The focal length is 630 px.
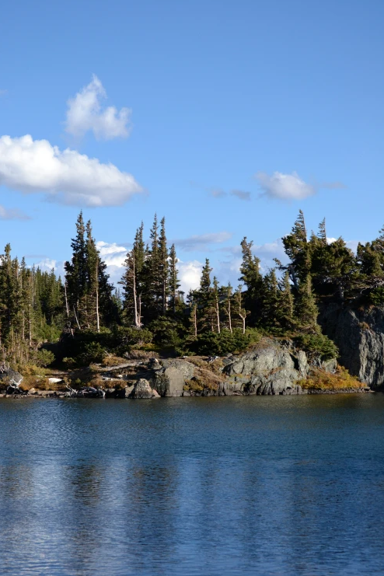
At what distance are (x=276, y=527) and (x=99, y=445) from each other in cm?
2230

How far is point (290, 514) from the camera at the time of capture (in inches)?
1141

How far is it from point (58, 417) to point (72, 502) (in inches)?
1201

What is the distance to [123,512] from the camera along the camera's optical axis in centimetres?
2931

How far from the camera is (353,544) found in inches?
971

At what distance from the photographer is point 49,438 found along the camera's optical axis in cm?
4886

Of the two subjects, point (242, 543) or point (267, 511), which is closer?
point (242, 543)

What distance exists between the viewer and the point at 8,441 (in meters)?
47.6

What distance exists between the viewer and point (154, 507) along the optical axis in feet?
98.9

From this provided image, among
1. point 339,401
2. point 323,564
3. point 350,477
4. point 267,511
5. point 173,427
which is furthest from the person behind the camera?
point 339,401

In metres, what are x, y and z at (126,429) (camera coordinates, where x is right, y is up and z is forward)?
(-5.57, -12.02, 53.48)

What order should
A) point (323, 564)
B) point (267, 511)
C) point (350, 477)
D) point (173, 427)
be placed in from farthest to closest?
1. point (173, 427)
2. point (350, 477)
3. point (267, 511)
4. point (323, 564)

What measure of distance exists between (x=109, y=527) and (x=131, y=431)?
25.6 meters

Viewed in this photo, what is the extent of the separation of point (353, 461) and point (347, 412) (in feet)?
83.1

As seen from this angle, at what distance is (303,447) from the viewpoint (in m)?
45.7

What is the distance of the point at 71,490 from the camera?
109 feet

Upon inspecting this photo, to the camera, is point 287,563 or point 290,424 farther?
point 290,424

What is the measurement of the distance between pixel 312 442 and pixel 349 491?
15.0 metres

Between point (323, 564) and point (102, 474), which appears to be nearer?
point (323, 564)

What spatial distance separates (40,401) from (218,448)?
36.5 meters

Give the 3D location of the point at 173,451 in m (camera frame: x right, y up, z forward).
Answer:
(-1.28, -11.43, 44.10)

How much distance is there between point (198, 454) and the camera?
42846 millimetres

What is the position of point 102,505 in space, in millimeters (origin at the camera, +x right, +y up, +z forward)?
(-4326, -10501, 30425)
